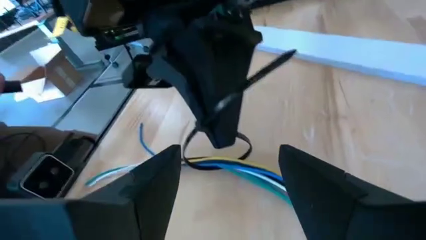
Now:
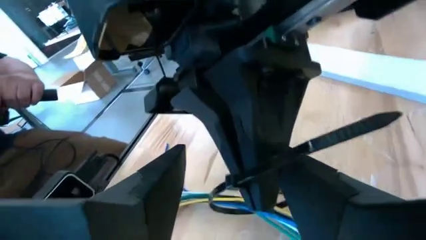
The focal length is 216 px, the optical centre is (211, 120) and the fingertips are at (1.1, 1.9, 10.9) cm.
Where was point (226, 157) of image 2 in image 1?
[195, 111]
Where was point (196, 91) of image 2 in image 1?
[166, 58]
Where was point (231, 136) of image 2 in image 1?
[198, 96]
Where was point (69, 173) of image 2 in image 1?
[47, 153]
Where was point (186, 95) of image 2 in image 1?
[159, 62]
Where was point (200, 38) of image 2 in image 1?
[165, 15]
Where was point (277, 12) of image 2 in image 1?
out of view
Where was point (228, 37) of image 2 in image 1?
[187, 12]
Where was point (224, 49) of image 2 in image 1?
[186, 22]
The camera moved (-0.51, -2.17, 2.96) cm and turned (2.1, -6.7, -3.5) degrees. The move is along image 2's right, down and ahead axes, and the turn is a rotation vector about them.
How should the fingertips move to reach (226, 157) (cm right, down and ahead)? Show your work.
Same point in image 1: (195, 111)
Lens distortion: small
With the camera's turn undone = (195, 111) rotated by (-2.1, 6.7, 3.5) degrees = (221, 119)
Disparity in y = 119 − 157 = -38 px
Pixels from centre = 119 − 120 = -1 px
Depth = (focal length × move down − pixels from centre × move ahead) ÷ disparity = (216 × (-2.17) − (-1) × 2.96) ÷ (-38) = (-468.72 − (-2.96)) ÷ (-38) = -465.76 ÷ (-38) = 12.3 cm
Right of the camera = (x − centre x) × depth ÷ focal length = (226 − 211) × 12.3 ÷ 216 = 0.9 cm
Down from the camera = (y − centre y) × depth ÷ focal length = (157 − 120) × 12.3 ÷ 216 = 2.1 cm
Offset = (right, down, depth) − fingertips = (0.9, 2.1, 12.3) − (1.1, 1.9, 10.9) = (-0.2, 0.2, 1.4) cm
Between the fingers? maybe
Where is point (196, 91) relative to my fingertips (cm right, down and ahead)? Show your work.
Same point in image 1: (166, 58)
Lens distortion: small
With the camera's turn undone = (166, 58) rotated by (-2.1, 6.7, 3.5) degrees = (196, 66)
Disparity in y = 66 − 91 = -25 px
Pixels from centre = 66 − 120 = -54 px
Depth = (focal length × move down − pixels from centre × move ahead) ÷ disparity = (216 × (-2.17) − (-54) × 2.96) ÷ (-25) = (-468.72 − (-159.84)) ÷ (-25) = -308.88 ÷ (-25) = 12.4 cm
Right of the camera = (x − centre x) × depth ÷ focal length = (196 − 211) × 12.4 ÷ 216 = -0.9 cm
Down from the camera = (y − centre y) × depth ÷ focal length = (91 − 120) × 12.4 ÷ 216 = -1.7 cm
Offset = (right, down, depth) − fingertips = (-0.9, -1.7, 12.4) − (1.1, 1.9, 10.9) = (-2.0, -3.6, 1.5) cm
Between the fingers? no
